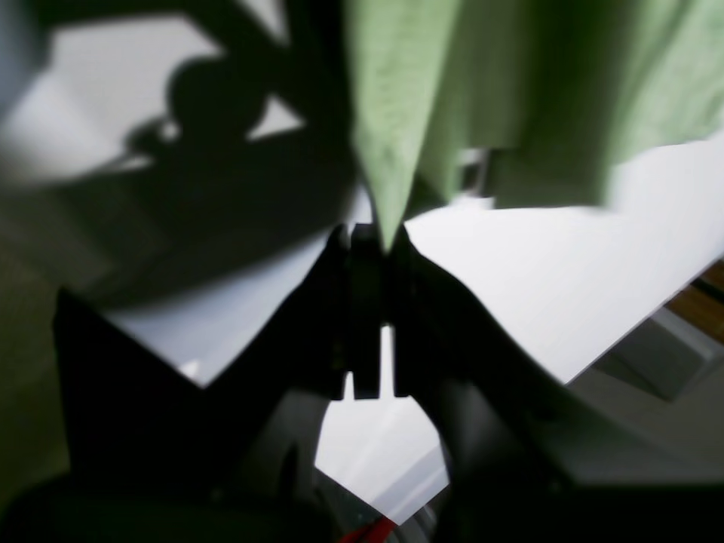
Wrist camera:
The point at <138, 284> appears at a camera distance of 11 cm.
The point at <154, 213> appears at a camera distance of 10 cm.
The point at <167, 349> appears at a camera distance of 13 cm.
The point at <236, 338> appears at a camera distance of 14 cm.
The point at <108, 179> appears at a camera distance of 9 cm.
